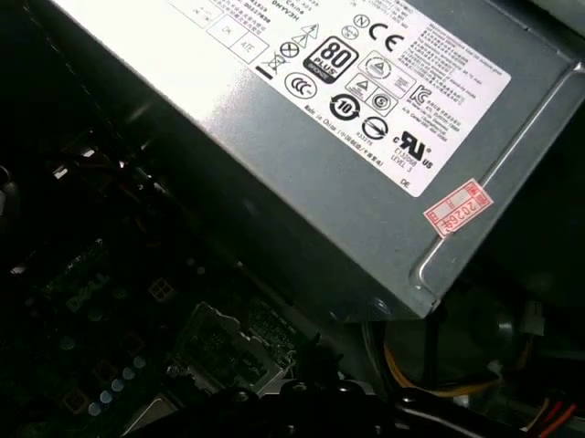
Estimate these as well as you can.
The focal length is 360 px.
is the surface at (329, 251) nearer to camera compared to the surface at (99, 160)
A) Yes
B) No
Answer: A
How do the surface at (447, 206) and the surface at (10, 225) compare, which is closer to the camera?
A) the surface at (10, 225)
B) the surface at (447, 206)
Answer: B
From the camera, how far is the surface at (204, 120)?
A) 3.7 centimetres
B) 15.2 centimetres
C) 7.5 centimetres
D) 1.8 centimetres
Answer: C
depth of the surface at (239, 60)
A) 7.9 centimetres
B) 15.0 centimetres
C) 28.6 centimetres
Answer: A
The grey power-supply box at (366, 155): more than 20 centimetres from the lens or not?
A) No
B) Yes
Answer: A
Taking 20 centimetres as the threshold, is the surface at (498, 31) beyond it from the camera?
A) No
B) Yes
Answer: A
